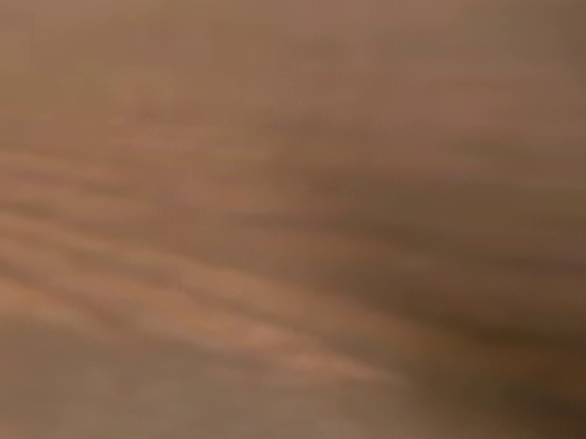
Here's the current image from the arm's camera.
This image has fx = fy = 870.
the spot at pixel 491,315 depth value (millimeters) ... 296
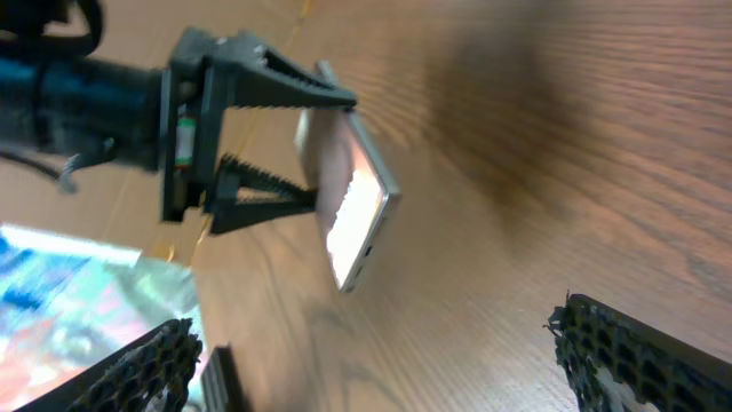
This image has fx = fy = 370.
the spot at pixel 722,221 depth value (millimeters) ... 180
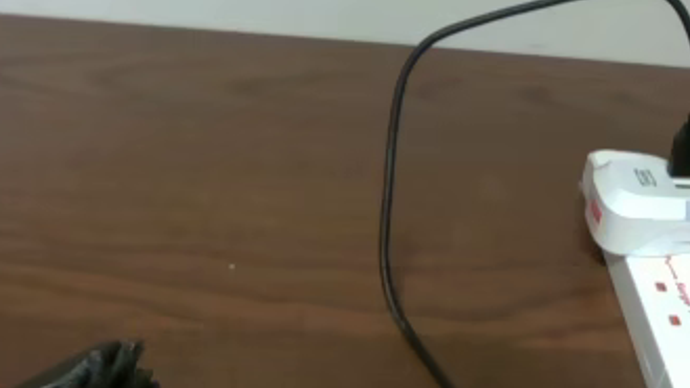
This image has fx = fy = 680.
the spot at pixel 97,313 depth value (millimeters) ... 349
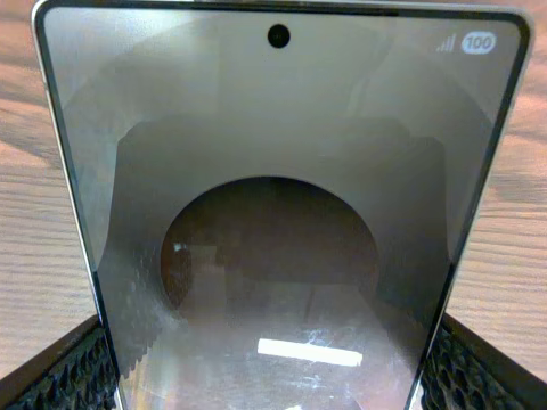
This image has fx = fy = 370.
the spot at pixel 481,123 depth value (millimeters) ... 67
